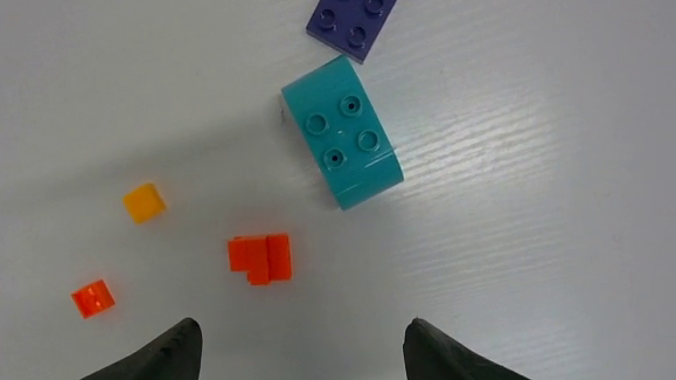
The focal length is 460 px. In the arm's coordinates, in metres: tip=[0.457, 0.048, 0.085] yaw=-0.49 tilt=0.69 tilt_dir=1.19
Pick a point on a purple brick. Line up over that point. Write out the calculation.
Purple brick: pixel (357, 1)
Where the gripper would land: (319, 271)
Error right in the image: about 0.019 m
Error up in the image: about 0.129 m
Image right, in the arm's axes = (cos(yaw), sin(yaw)) = (cos(-0.49), sin(-0.49)) = (0.882, -0.471)
Image up, in the arm's axes = (-sin(yaw), cos(yaw)) = (0.471, 0.882)
Move = error right * image right + error up * image up = 0.019 * (0.882, -0.471) + 0.129 * (0.471, 0.882) = (0.078, 0.105) m
New position = tip + move = (0.457, 0.048) + (0.078, 0.105) = (0.535, 0.153) m
Distance to move = sqrt(0.078^2 + 0.105^2) = 0.131 m
Lined up before moving (within 0.02 m)? 0.131 >= 0.02, so no
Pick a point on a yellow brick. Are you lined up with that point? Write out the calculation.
Yellow brick: pixel (145, 204)
Where the gripper would land: (319, 271)
Error right in the image: about -0.089 m
Error up in the image: about 0.037 m
Image right, in the arm's axes = (cos(yaw), sin(yaw)) = (cos(-0.49), sin(-0.49)) = (0.882, -0.471)
Image up, in the arm's axes = (-sin(yaw), cos(yaw)) = (0.471, 0.882)
Move = error right * image right + error up * image up = -0.089 * (0.882, -0.471) + 0.037 * (0.471, 0.882) = (-0.061, 0.075) m
New position = tip + move = (0.457, 0.048) + (-0.061, 0.075) = (0.396, 0.123) m
Distance to move = sqrt((-0.061)^2 + 0.075^2) = 0.097 m
Lined up (within 0.02 m)? 0.097 >= 0.02, so no
